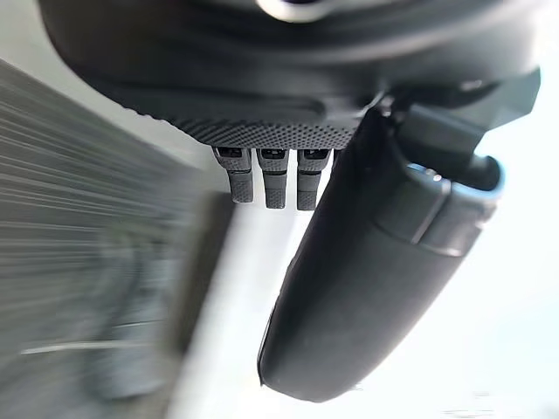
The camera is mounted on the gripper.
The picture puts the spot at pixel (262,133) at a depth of 7.4 cm.
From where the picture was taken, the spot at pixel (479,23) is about 3.6 cm away.
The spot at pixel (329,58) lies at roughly 4.2 cm from the camera.
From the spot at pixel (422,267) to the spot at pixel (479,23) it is 3.7 cm.
